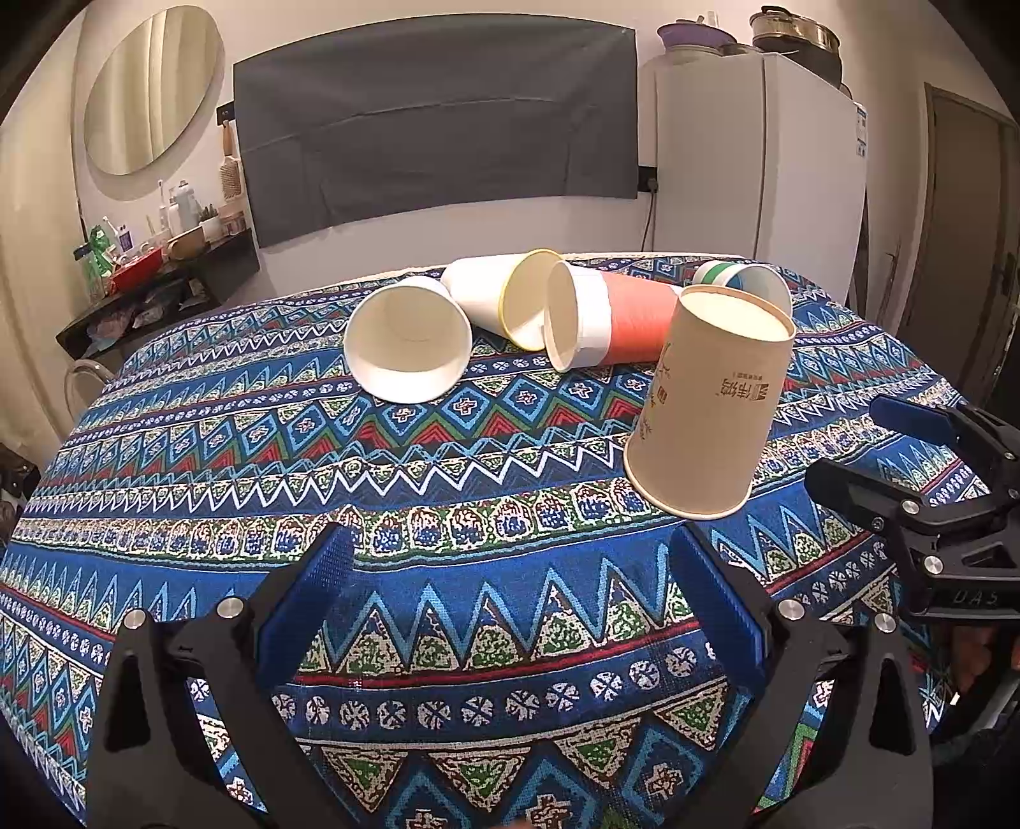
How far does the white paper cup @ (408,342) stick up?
6.9 cm
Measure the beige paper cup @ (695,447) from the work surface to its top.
8.7 cm
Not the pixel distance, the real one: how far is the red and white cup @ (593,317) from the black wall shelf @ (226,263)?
98.2 cm
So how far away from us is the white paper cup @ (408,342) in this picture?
24.1 cm
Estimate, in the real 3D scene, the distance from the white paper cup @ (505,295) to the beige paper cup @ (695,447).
15.6 cm
